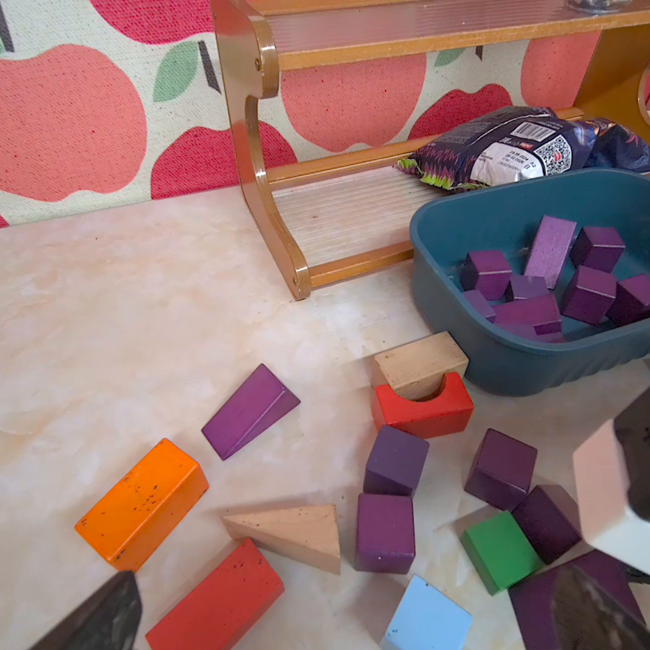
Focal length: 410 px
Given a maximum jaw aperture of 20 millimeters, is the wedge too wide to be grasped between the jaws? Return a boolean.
True
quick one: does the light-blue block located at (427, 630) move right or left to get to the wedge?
left
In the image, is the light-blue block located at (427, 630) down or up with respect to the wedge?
down
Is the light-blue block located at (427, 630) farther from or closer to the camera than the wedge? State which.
closer
